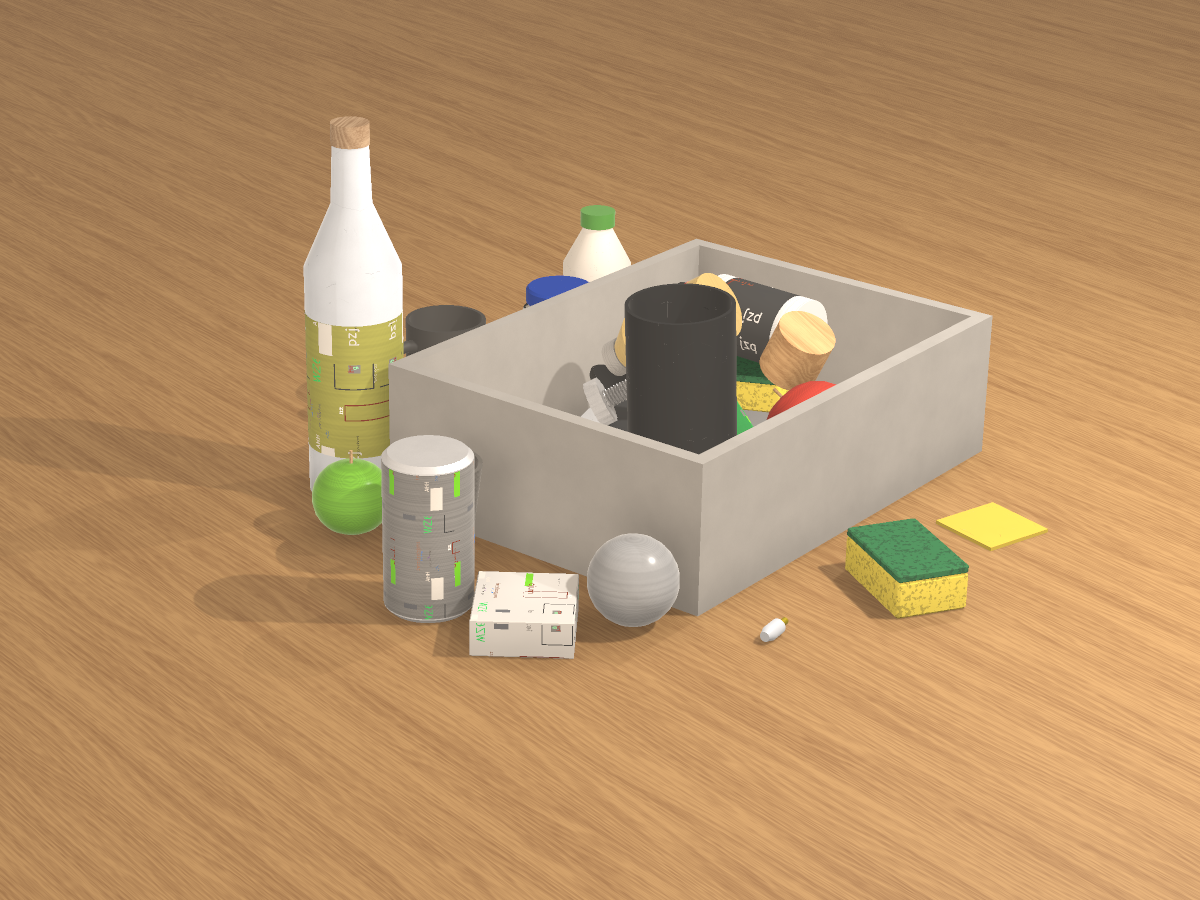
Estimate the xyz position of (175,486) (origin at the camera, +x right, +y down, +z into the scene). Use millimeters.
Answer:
(-339, 29, 2109)

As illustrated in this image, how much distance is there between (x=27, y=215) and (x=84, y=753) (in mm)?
1141

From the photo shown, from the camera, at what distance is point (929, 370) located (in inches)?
82.44

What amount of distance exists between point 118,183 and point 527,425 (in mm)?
1031

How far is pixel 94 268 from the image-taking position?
258.8cm

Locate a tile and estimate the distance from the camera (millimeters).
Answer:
(991, 526), 2056 millimeters

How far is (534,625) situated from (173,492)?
40.2 cm

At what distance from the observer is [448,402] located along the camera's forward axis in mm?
2006

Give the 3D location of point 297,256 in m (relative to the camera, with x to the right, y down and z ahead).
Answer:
(-0.301, -0.193, 2.630)

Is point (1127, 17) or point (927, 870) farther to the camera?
point (1127, 17)

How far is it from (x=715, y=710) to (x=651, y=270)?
58.1 centimetres

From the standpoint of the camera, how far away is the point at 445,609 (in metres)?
1.890

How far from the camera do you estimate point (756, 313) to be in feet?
7.097

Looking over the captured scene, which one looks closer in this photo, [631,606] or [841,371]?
[631,606]

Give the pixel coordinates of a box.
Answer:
[524, 615]

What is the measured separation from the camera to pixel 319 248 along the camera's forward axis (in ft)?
6.625

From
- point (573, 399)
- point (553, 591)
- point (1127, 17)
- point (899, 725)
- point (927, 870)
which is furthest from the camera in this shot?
point (1127, 17)

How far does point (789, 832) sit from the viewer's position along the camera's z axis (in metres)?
1.640

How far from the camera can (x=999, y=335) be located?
245.6 centimetres
